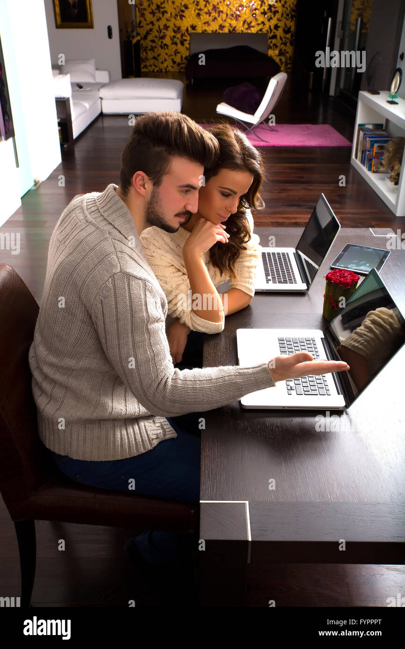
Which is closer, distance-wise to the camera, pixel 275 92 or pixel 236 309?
pixel 236 309

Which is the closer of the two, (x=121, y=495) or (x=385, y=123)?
(x=121, y=495)

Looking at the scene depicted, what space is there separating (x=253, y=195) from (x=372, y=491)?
1020mm

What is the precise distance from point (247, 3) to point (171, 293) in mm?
10978

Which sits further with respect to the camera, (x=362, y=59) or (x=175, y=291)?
(x=362, y=59)

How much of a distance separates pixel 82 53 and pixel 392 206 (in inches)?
256

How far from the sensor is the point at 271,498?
3.37 feet

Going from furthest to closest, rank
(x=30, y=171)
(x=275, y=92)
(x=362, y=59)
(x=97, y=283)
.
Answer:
1. (x=362, y=59)
2. (x=275, y=92)
3. (x=30, y=171)
4. (x=97, y=283)

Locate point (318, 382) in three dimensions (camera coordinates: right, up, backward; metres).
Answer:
(0.28, -0.14, -1.32)

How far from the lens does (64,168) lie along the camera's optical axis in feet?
18.3

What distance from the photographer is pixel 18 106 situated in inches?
181

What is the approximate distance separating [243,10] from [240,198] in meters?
10.7

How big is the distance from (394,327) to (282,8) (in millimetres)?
11390

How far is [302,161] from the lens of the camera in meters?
5.86

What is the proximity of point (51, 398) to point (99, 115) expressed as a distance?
737 centimetres

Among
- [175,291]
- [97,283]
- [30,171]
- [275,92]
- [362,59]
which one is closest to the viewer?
[97,283]

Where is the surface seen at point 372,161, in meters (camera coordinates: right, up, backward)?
(1.63, 1.57, -5.18)

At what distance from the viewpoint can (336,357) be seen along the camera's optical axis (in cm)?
139

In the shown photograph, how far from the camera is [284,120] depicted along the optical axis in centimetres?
759

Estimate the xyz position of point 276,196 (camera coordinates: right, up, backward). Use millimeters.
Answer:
(681, 1179, -4953)

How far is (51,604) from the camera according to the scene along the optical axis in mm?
1564

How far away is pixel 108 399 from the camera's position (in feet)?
4.18

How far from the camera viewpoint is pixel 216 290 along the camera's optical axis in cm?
163
